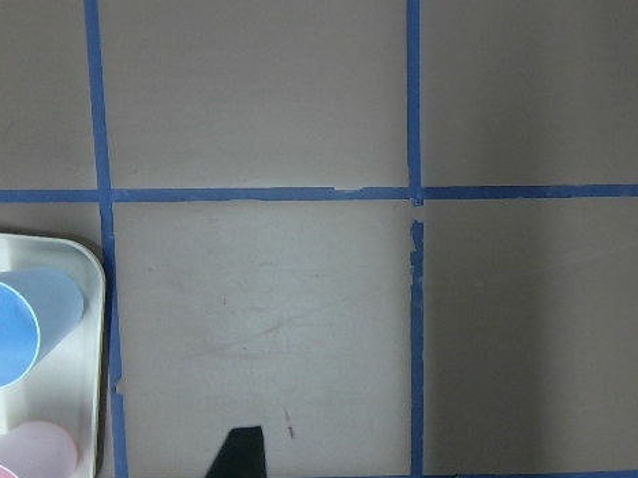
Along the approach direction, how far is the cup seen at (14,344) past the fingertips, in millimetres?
303
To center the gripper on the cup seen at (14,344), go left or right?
left
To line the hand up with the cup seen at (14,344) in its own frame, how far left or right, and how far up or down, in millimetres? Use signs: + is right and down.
-304, 75
